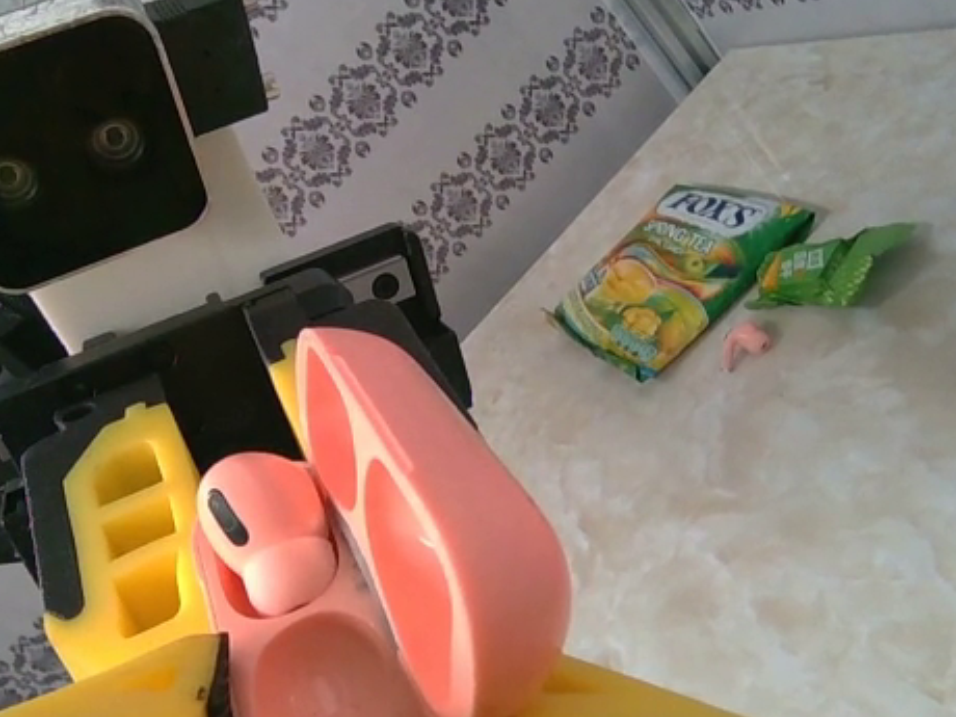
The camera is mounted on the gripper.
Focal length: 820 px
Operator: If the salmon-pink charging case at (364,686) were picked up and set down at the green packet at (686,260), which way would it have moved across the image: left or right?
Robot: right
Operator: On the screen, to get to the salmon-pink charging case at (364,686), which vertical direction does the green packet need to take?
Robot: down
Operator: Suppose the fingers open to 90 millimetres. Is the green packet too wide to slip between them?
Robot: yep
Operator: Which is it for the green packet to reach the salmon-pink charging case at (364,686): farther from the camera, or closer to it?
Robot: closer
